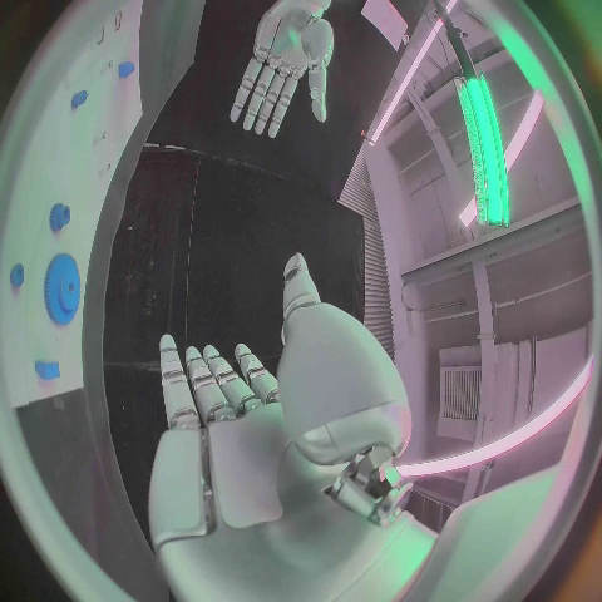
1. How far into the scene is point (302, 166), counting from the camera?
Estimated at 0.892 metres.
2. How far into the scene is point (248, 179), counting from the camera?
Estimated at 0.797 metres.
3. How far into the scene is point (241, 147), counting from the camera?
Estimated at 0.717 metres.
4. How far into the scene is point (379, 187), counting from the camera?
Estimated at 1.610 metres.
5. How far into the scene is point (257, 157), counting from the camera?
Estimated at 0.779 metres.
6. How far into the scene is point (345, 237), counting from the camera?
Estimated at 1.125 metres.
